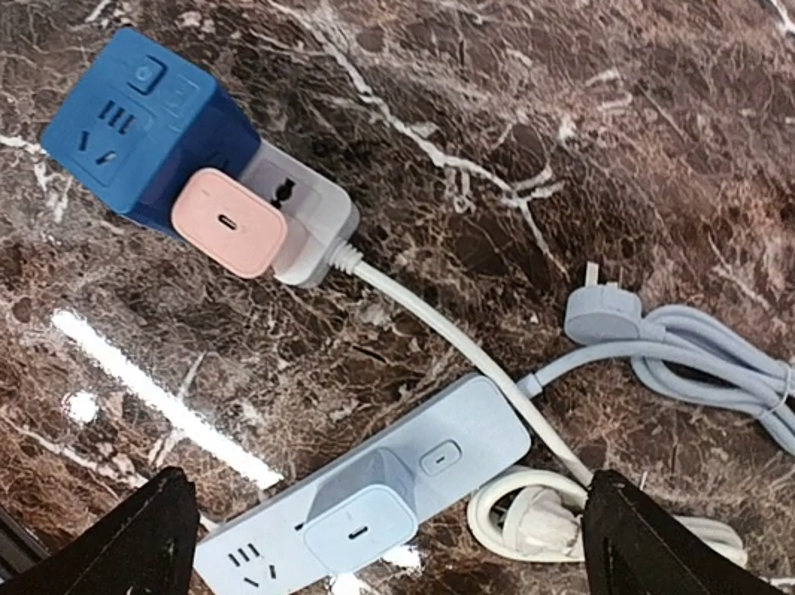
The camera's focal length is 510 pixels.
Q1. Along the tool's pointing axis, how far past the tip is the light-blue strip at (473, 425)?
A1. around 9.5 cm

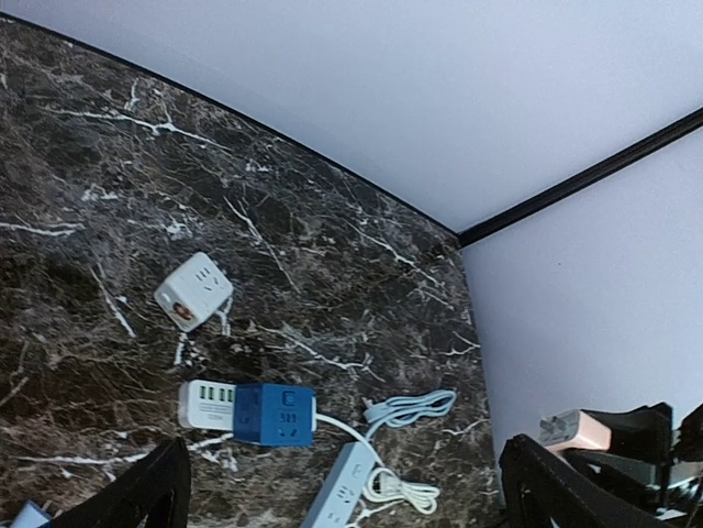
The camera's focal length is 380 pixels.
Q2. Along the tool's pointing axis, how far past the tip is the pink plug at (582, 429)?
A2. around 8.9 cm

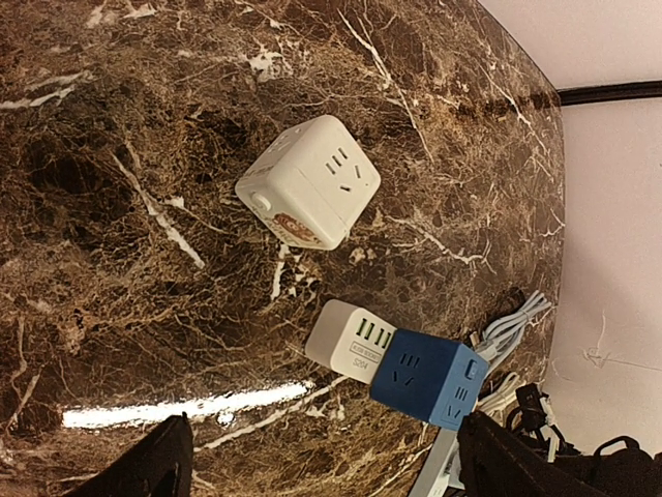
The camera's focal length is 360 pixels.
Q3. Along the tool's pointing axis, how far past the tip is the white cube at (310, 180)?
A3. around 11.6 cm

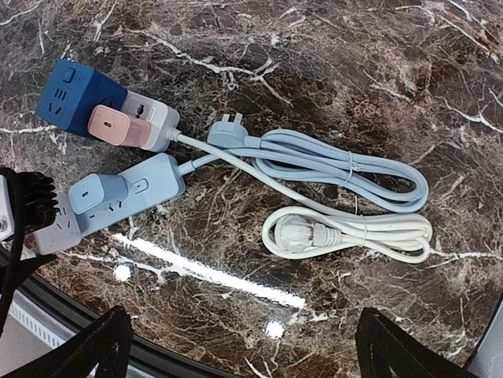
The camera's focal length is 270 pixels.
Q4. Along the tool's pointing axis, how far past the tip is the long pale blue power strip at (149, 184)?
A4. around 16.4 cm

